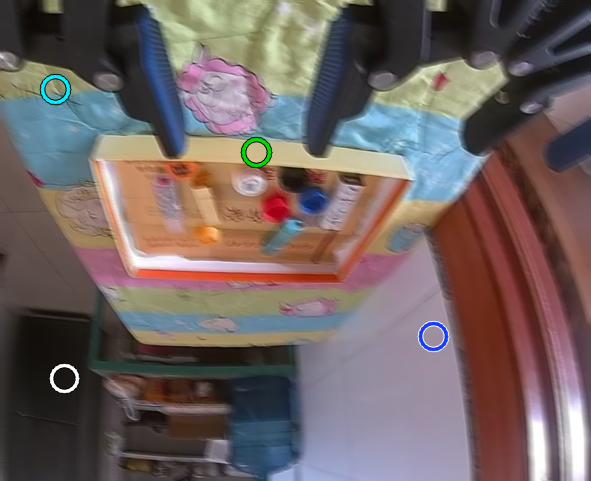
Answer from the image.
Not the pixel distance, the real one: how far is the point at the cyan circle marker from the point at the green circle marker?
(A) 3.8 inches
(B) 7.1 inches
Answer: (B)
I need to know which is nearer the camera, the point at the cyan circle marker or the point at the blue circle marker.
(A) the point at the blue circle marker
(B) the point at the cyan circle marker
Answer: (B)
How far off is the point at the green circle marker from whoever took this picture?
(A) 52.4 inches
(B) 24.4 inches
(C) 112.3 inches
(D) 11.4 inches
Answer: (D)
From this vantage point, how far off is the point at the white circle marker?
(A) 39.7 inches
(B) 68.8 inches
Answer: (B)
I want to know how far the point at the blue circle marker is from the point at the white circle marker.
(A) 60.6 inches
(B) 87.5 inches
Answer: (B)
